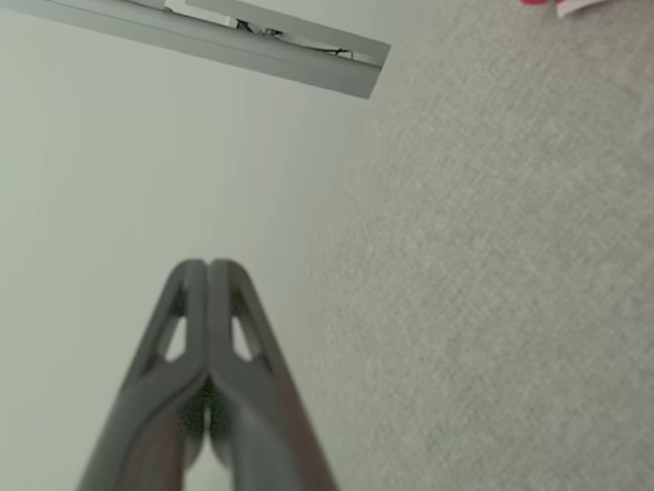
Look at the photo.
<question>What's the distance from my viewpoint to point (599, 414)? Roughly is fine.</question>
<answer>18 centimeters</answer>
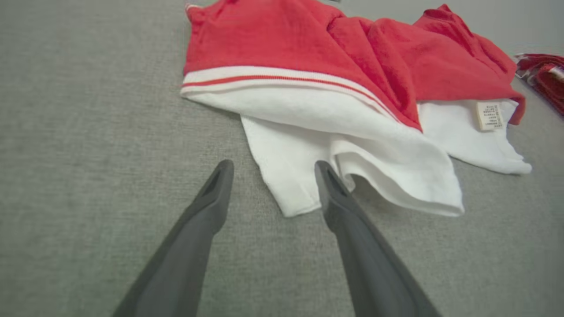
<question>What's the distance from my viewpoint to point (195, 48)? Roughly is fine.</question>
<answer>15 centimeters</answer>
